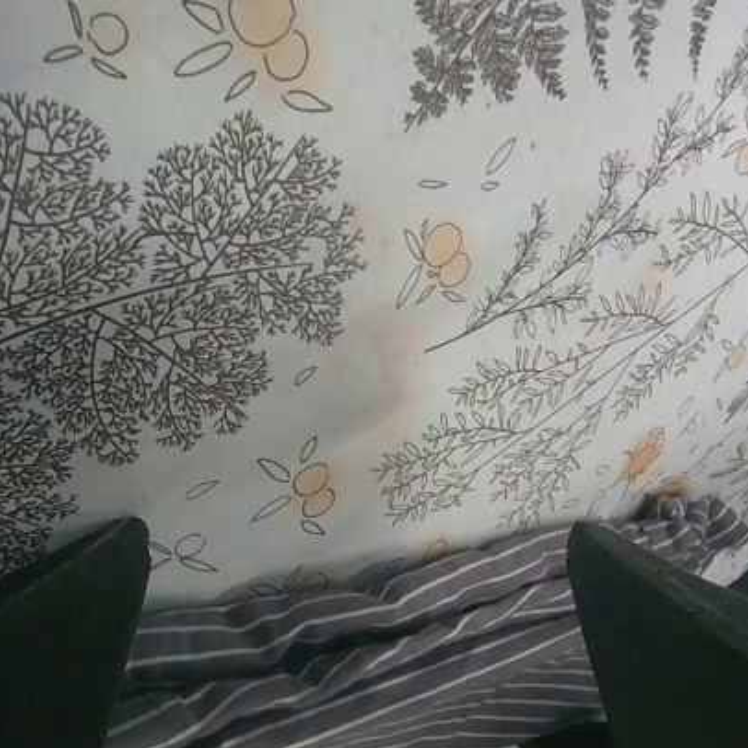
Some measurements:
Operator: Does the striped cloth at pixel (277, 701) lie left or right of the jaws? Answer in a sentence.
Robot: Measured against the claw, the striped cloth at pixel (277, 701) lies left.
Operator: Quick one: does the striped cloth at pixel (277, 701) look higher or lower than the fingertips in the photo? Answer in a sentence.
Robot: The striped cloth at pixel (277, 701) is lower in the photo.
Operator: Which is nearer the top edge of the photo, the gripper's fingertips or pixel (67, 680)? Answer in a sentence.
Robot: The gripper's fingertips are closer to the top edge than pixel (67, 680).
